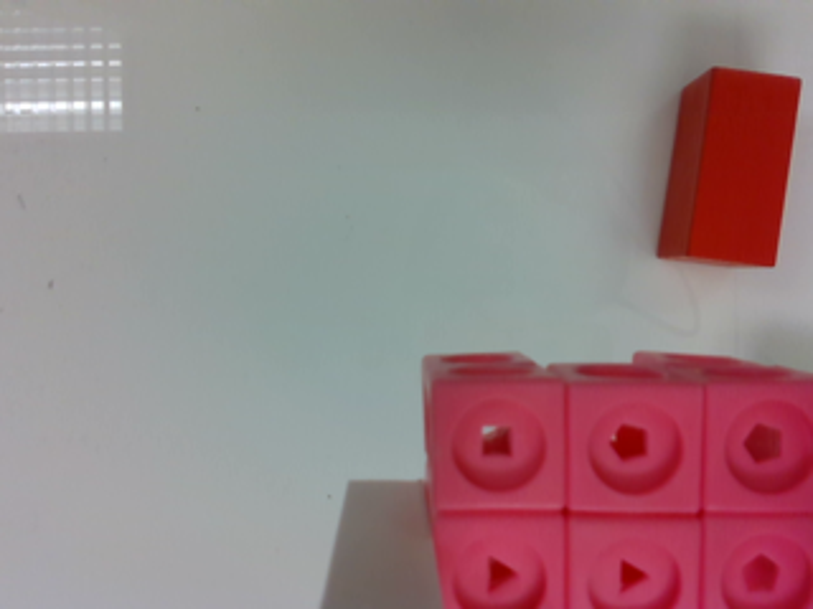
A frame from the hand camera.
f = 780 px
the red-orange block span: 6.0 centimeters
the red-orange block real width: 3.6 centimeters
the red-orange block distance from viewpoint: 24.5 centimeters
